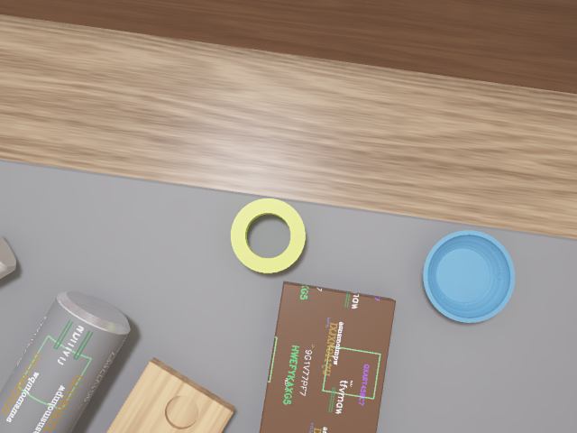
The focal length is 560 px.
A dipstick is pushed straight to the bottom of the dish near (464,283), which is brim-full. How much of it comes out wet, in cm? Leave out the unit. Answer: 1.3
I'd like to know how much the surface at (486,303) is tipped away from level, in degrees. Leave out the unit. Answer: 49
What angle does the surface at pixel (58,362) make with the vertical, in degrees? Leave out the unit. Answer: 86
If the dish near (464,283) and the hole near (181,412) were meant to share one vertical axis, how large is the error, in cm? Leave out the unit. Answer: 22.1
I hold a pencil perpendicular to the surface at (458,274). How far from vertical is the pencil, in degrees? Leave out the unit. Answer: 0
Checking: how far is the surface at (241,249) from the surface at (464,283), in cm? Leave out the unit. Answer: 16.3
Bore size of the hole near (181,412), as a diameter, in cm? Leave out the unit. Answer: 2.3
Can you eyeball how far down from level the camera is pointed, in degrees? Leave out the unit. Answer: 87
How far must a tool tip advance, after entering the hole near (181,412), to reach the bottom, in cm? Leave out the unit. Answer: 0.5
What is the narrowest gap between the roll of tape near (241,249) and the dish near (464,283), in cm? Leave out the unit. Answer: 8.6
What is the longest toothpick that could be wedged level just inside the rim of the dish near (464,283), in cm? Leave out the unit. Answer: 5.8
